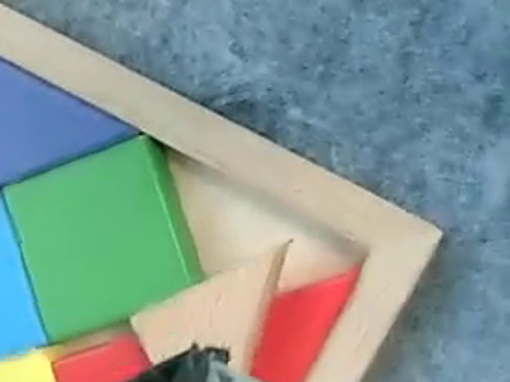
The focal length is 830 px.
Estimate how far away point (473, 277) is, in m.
0.160
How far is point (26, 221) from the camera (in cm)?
17.8
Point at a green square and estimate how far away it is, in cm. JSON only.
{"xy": [106, 241], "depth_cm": 17.2}
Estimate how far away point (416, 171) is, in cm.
16.2
